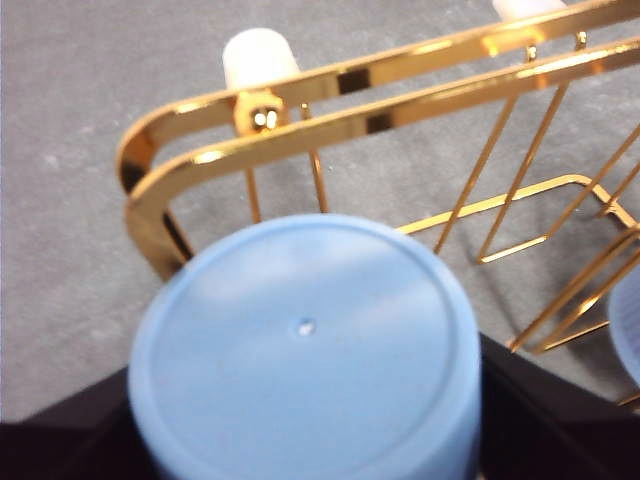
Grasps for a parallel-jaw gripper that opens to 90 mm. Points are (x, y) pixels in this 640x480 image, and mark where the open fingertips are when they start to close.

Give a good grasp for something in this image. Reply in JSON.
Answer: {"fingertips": [[504, 132], [567, 152]]}

